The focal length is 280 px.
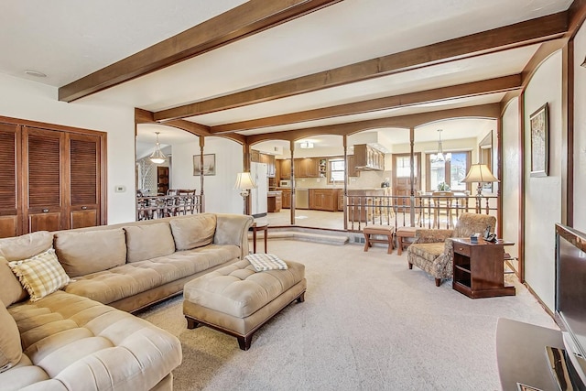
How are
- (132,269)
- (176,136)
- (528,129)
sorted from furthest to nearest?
(176,136), (528,129), (132,269)

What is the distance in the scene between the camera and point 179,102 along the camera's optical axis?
4879 millimetres

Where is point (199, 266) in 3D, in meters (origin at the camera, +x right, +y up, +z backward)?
(-1.06, -0.80, -3.20)

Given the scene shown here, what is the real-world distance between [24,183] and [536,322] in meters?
6.18

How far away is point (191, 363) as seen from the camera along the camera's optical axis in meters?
1.98

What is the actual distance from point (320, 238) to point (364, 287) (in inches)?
105

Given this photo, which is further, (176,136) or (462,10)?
(176,136)

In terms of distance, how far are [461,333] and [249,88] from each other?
12.8 feet

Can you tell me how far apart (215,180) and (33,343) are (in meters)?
7.30

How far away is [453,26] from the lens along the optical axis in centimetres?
250

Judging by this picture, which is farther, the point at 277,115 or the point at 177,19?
the point at 277,115

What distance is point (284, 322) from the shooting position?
2.56m

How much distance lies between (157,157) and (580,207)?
823 centimetres

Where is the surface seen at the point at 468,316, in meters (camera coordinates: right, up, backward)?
(1.66, -1.14, -2.68)

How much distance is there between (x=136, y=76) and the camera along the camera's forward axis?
313 cm

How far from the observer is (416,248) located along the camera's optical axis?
3895mm

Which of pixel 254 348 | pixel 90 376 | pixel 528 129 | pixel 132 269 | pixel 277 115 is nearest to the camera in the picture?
pixel 90 376

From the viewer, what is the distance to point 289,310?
2.79 meters

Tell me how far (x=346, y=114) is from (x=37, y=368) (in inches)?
194

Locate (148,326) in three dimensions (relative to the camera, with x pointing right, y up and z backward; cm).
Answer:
(-83, -76, -164)

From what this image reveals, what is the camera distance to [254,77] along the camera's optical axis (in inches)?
147

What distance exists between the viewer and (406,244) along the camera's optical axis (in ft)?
16.7

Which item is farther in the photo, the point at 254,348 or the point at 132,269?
the point at 132,269
